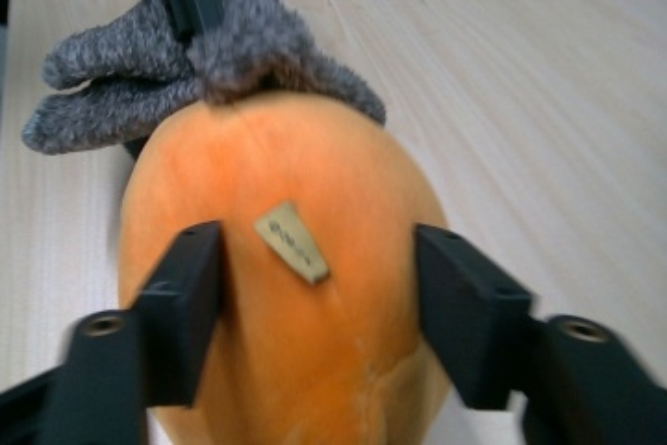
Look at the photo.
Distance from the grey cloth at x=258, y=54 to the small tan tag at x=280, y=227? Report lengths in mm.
Roughly 64 millimeters

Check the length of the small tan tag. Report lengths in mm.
Roughly 17 millimeters

